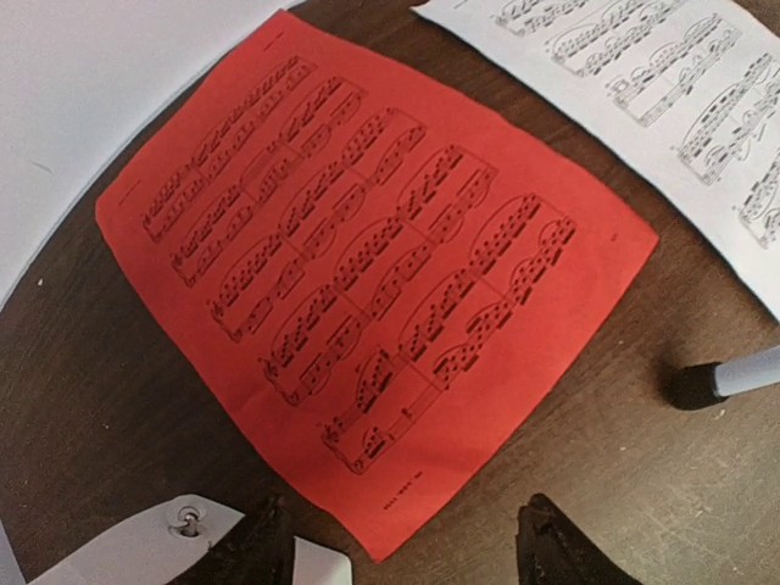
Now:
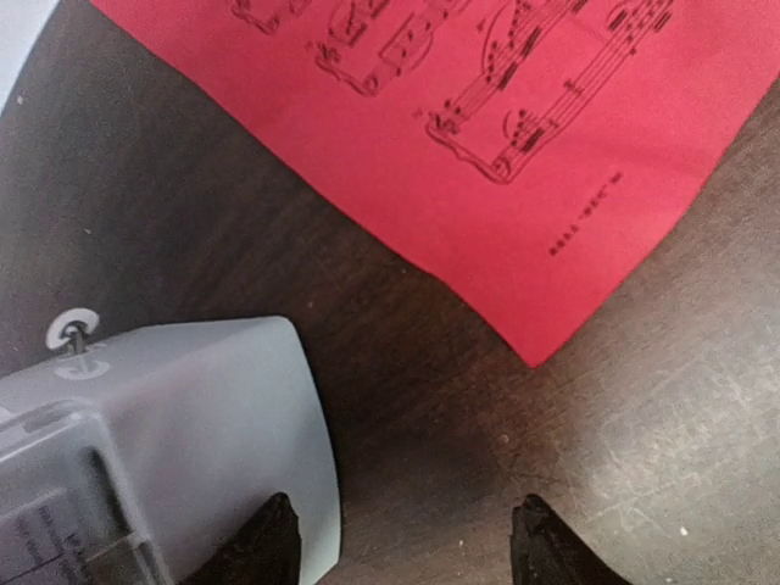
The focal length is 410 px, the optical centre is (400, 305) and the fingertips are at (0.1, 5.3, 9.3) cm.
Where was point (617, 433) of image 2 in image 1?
out of view
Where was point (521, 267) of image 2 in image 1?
[369, 513]
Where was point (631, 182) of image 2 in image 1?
[427, 476]
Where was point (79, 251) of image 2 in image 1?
[98, 438]
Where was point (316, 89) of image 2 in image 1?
[263, 393]
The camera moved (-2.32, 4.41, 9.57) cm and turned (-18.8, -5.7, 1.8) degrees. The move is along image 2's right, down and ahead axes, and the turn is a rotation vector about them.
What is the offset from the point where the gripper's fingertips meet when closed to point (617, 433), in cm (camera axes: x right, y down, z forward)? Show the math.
In image 1: out of view, so can't triangulate
Depth ≈ 9.7 cm
Right of the camera ≈ 5.9 cm
Down from the camera ≈ 3.5 cm
From the fingertips = (right, down, depth) − fingertips = (5.9, 3.5, 9.7) − (0.1, 5.3, 9.3) = (5.8, -1.8, 0.4) cm
Is that point where the fingertips would close? no
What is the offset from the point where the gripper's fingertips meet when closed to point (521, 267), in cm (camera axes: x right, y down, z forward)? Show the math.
In image 1: (369, 513)
Lens distortion: too large to triangulate
Depth ≈ 9.9 cm
Right of the camera = (x − centre x) × depth ÷ focal length = (521 − 400) × 9.9 ÷ 410 = 2.9 cm
Down from the camera = (y − centre y) × depth ÷ focal length = (267 − 305) × 9.9 ÷ 410 = -0.9 cm
From the fingertips = (right, down, depth) − fingertips = (2.9, -0.9, 9.9) − (0.1, 5.3, 9.3) = (2.8, -6.2, 0.6) cm
Is that point where the fingertips would close? no
